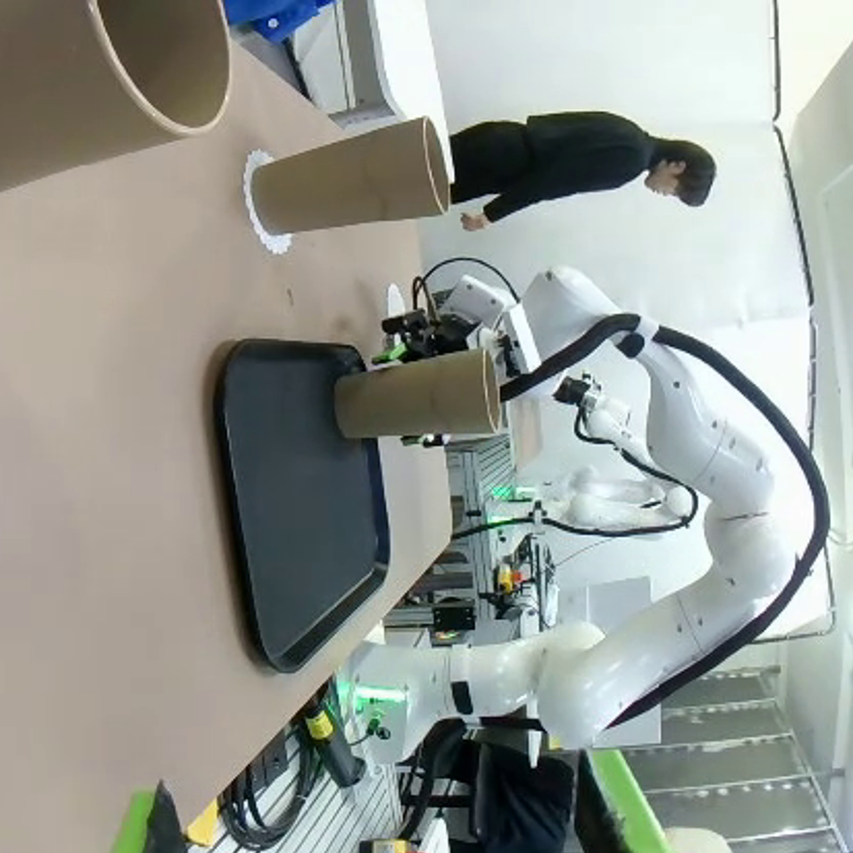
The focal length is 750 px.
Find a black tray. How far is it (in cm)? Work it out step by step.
Pixel: (304, 486)
Opposite edges: (283, 342), (327, 638)
Size in the image = sqrt((327 - 283)^2 + (638 - 342)^2) = 299 px
Real size ≈ 26.0 cm
Distance = focal length * real size / size in the image = 750 * 26.0 / 299 = 65.2 cm
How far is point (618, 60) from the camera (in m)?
3.412
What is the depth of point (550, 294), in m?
0.873
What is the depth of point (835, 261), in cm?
333.1
